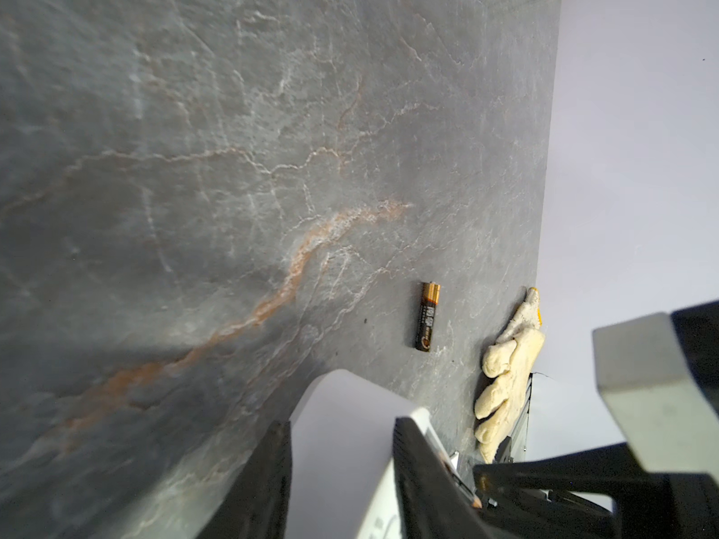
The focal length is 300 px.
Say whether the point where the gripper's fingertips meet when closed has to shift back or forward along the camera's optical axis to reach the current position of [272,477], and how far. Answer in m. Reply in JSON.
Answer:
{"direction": "back", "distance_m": 0.026}

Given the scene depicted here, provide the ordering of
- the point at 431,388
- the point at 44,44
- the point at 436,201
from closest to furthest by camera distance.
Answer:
the point at 44,44 < the point at 436,201 < the point at 431,388

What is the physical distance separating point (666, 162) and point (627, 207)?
0.077 metres

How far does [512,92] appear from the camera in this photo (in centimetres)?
34.2

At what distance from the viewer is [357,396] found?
0.113 m

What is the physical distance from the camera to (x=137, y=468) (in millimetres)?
79

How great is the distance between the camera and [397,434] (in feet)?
0.297

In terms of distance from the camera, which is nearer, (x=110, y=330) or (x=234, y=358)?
(x=110, y=330)

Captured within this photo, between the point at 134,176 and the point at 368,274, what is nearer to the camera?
the point at 134,176

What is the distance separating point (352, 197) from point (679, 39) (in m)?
0.694

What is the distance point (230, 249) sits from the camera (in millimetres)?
95

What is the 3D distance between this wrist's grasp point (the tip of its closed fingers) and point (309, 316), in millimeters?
46

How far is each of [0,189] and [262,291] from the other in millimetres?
67

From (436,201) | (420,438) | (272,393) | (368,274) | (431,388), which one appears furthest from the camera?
(431,388)

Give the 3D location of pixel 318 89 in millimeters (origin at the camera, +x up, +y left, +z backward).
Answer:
(67, 16, -118)

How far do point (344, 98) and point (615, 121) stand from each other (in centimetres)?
62.6

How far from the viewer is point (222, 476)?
0.329 ft

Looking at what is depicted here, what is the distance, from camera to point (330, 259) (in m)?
0.133

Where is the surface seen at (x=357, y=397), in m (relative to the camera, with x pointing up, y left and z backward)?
(-0.044, 0.001, -0.113)

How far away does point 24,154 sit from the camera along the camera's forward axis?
0.185 ft

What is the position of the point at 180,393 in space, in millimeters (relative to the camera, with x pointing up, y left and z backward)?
(-35, 53, -86)

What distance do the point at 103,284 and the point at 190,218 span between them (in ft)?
0.087

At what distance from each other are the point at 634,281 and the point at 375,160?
2.026 feet

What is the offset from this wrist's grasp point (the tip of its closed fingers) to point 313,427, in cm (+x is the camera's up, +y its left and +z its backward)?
(-0.3, 0.9, -1.1)

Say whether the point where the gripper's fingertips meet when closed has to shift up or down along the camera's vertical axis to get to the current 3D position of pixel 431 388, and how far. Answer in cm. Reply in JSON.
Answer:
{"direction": "down", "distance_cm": 3.6}

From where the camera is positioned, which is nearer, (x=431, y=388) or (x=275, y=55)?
(x=275, y=55)

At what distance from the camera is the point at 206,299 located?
90mm
